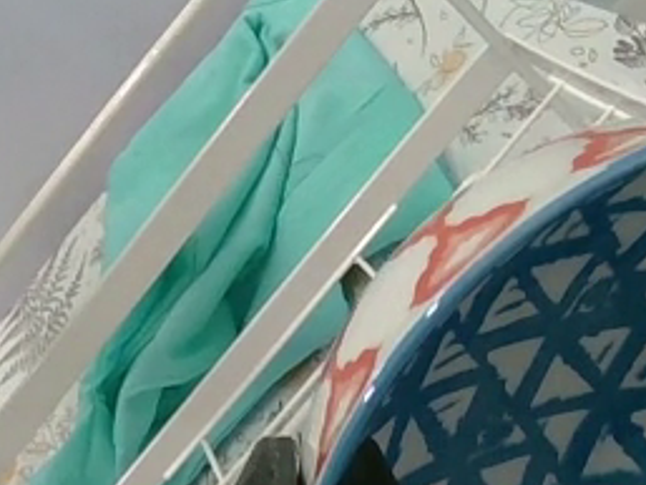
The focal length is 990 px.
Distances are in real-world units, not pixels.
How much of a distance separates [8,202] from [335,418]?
2.015 feet

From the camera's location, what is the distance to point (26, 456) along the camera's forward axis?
0.543 metres

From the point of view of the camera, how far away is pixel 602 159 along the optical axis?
4.87 inches

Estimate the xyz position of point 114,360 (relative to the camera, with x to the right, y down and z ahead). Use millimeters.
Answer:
(-90, 51, 423)

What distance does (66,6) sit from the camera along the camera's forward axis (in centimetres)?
64.2

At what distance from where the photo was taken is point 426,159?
0.333 metres

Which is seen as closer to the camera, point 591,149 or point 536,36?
point 591,149

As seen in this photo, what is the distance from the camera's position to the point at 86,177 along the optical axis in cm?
70.1

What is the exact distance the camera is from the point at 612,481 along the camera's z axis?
0.180 m

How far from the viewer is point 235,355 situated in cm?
33.6

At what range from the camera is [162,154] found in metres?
0.539

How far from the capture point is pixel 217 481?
399 mm

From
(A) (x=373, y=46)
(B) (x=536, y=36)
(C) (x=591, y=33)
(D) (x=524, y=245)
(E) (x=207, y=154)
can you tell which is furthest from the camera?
(A) (x=373, y=46)

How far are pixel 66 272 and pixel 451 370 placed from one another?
1.646 feet

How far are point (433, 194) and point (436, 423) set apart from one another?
219mm

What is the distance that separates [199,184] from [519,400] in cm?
15.7

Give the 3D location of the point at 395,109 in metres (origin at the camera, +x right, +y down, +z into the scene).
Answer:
(0.032, -0.057, 0.433)

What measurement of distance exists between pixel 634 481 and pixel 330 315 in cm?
21.5

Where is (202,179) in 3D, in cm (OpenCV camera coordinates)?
(-3.7, -1.9, 30.5)

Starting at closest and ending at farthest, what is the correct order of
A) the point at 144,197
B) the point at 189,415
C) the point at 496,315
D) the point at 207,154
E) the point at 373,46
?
the point at 496,315
the point at 207,154
the point at 189,415
the point at 373,46
the point at 144,197

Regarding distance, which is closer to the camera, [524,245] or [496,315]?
[524,245]

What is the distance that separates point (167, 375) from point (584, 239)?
240 mm

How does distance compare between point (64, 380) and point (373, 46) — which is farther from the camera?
point (373, 46)
